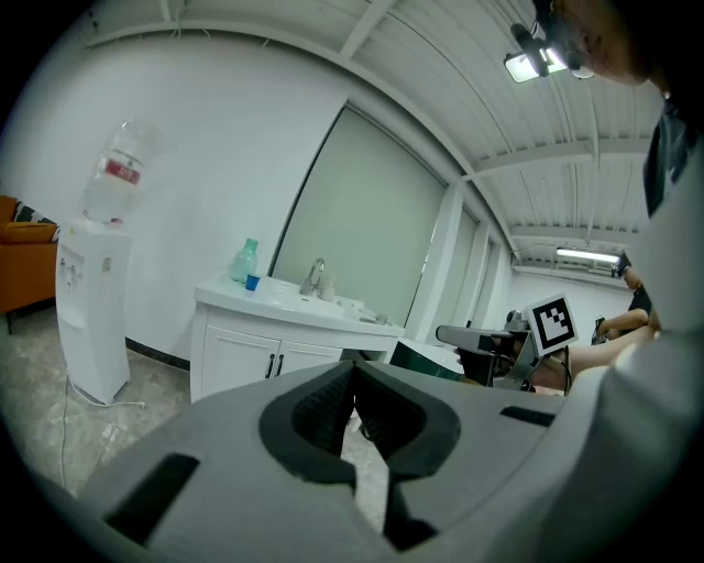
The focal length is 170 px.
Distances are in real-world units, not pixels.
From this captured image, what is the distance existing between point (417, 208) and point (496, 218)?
1803 mm

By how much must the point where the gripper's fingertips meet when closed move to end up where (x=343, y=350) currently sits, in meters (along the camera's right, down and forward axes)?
(-0.052, 0.293, 0.674)

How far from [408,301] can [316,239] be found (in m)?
1.216

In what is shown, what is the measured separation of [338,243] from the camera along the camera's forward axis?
4.389 ft

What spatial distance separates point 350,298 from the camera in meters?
1.458

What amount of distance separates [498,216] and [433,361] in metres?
2.681

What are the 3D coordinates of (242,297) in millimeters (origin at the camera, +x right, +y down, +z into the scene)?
(-387, 60, 520)

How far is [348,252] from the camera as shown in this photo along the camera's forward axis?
4.555ft

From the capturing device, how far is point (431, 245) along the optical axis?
1.871m

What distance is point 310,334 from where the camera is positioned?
0.680 metres

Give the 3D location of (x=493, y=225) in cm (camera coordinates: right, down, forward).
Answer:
(246.9, -95.8, 232.0)

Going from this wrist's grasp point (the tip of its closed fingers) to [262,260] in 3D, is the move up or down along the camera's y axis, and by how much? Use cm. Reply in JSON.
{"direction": "up", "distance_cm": 18.2}

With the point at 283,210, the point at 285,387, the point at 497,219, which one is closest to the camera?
the point at 285,387

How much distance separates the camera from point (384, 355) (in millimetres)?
925

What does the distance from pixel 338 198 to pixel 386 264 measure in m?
0.756

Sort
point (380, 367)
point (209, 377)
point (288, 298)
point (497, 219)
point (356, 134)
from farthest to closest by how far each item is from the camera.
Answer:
point (497, 219)
point (356, 134)
point (288, 298)
point (209, 377)
point (380, 367)

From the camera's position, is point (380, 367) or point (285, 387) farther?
point (380, 367)

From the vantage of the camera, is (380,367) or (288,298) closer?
(380,367)

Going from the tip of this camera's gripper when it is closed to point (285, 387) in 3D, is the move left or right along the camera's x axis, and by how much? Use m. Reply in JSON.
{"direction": "left", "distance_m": 0.038}

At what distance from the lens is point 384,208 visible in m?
1.494

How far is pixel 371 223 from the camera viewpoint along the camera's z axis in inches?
57.18

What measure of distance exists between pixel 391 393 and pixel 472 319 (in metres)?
3.586

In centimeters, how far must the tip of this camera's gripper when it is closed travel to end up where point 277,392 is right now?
6.5

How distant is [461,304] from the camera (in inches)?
90.36

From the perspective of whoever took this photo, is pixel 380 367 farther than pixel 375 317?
No

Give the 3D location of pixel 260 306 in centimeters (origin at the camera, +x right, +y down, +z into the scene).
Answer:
(-32.9, 9.2, 54.4)

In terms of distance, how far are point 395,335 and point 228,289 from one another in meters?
0.872
